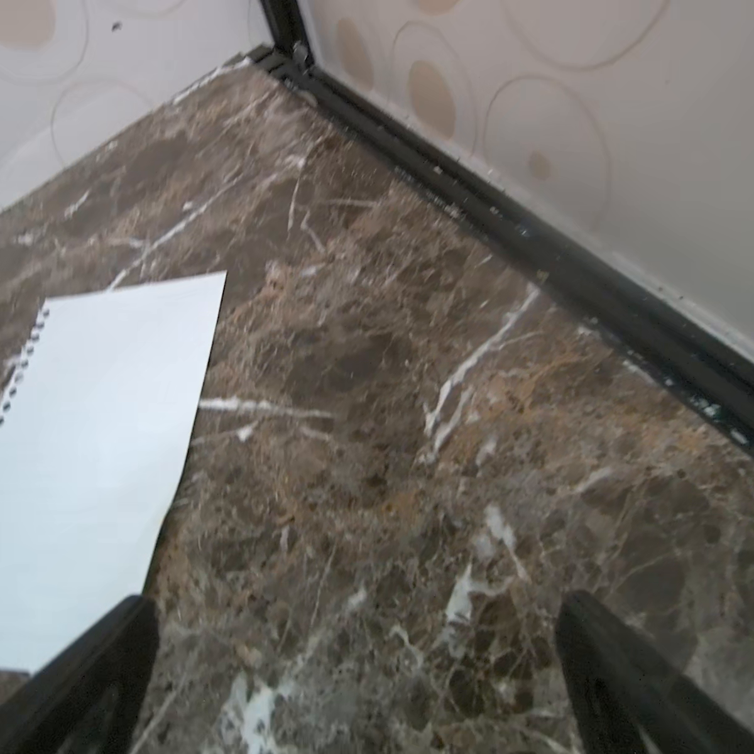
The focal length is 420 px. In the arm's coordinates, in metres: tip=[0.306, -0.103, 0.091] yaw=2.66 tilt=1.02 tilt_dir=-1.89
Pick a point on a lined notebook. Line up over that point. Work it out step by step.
Lined notebook: pixel (42, 553)
Spot straight below the gripper: (411, 627)
Offset right in the image ~ -0.186 m
Offset up in the image ~ 0.029 m
Image right, in the arm's axes = (cos(yaw), sin(yaw)) = (cos(2.66), sin(2.66)) = (-0.886, 0.463)
Image up, in the arm's axes = (-sin(yaw), cos(yaw)) = (-0.463, -0.886)
Move = offset right * image right + offset up * image up = -0.186 * (-0.886, 0.463) + 0.029 * (-0.463, -0.886) = (0.151, -0.112) m
Goal = tip + move = (0.306, -0.103) + (0.151, -0.112) = (0.457, -0.215) m
Length of the move = sqrt(0.151**2 + (-0.112)**2) = 0.188 m
Lined up to begin with (within 0.02 m)? 0.188 >= 0.02, so no
